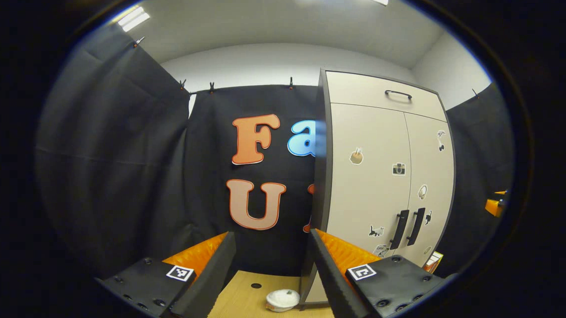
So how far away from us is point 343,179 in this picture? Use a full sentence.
Along the camera's viewing axis, point 343,179 is 42.1 centimetres out.

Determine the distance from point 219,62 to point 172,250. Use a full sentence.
Between point 219,62 and point 172,250, the distance is 169.1 centimetres.

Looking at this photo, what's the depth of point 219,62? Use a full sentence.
Measured from the camera, point 219,62 is 114.5 centimetres away.

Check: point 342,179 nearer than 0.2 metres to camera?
no

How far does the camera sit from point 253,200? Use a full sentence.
The distance from the camera to point 253,200 is 80.3 centimetres.

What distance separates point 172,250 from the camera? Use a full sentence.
The estimated depth of point 172,250 from the camera is 55.0 centimetres.

